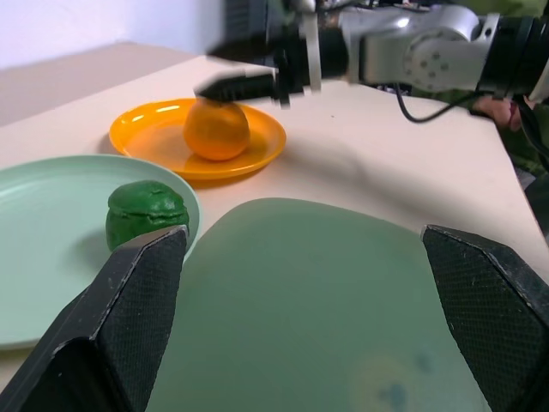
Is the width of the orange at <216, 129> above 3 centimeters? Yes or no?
yes
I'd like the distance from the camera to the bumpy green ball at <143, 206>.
21.6 centimeters
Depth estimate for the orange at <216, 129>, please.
34.1 centimeters
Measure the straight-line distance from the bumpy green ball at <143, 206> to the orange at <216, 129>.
15.0 centimeters
